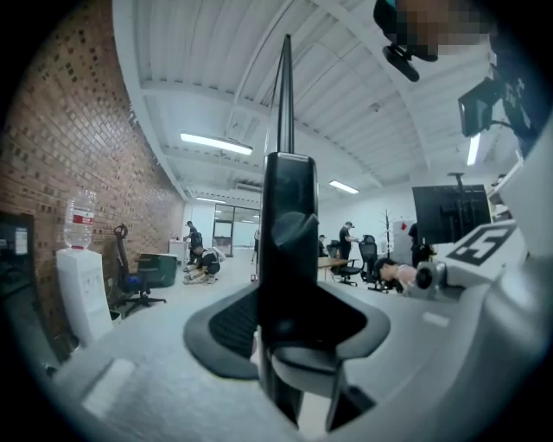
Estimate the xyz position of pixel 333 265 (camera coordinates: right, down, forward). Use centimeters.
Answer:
(69.4, 57.1, 154.2)

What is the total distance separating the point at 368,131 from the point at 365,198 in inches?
92.01

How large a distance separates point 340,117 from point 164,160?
10.623 feet

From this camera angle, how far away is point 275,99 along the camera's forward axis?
1.26 m

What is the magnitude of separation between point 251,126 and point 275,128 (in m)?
0.36

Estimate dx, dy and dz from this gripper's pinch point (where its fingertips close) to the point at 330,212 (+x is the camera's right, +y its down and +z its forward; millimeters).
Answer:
(1831, -339, 4314)

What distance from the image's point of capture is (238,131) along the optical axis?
5.974ft

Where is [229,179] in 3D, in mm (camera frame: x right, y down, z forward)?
(-1465, -1220, 3642)

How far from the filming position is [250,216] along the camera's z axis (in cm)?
432.8

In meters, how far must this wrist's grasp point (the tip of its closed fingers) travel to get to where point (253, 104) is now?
1.92

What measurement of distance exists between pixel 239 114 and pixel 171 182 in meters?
2.51

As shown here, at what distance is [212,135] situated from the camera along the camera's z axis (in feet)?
6.08

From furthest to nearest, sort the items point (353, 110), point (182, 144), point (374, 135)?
1. point (182, 144)
2. point (374, 135)
3. point (353, 110)

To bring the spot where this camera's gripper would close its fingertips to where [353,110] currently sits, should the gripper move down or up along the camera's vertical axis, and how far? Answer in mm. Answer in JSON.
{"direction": "up", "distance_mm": 1521}

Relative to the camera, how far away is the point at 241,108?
4.009ft

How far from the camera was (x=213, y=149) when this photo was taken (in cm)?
225.9

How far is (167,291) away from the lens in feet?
5.24

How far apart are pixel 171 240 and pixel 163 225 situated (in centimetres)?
91.2

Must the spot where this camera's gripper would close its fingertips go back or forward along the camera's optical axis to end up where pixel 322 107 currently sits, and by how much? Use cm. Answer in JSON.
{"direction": "forward", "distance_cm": 121.2}

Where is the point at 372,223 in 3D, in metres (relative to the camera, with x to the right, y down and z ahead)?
(2.601, 0.065, 3.140)

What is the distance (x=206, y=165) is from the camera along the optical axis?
2782 mm

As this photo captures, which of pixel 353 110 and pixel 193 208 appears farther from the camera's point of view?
pixel 193 208

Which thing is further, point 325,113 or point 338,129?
point 338,129

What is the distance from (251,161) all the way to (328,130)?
1.71 meters

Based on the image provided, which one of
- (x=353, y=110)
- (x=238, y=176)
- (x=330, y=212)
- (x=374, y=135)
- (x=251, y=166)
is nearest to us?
(x=353, y=110)

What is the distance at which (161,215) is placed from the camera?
2.32 meters

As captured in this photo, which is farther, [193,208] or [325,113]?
[193,208]
